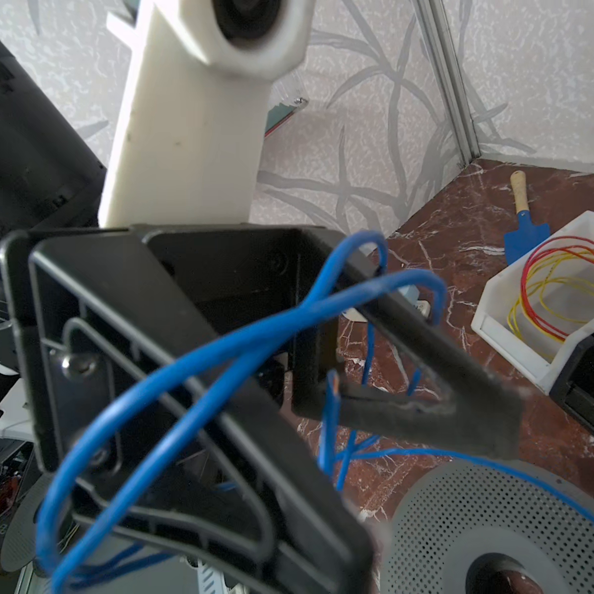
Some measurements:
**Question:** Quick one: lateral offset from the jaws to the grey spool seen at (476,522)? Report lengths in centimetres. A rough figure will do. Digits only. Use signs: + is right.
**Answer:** 16

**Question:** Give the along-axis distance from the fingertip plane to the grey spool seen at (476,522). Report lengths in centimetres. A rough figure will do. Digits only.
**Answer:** 11

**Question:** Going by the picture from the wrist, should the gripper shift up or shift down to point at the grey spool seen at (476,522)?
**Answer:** down

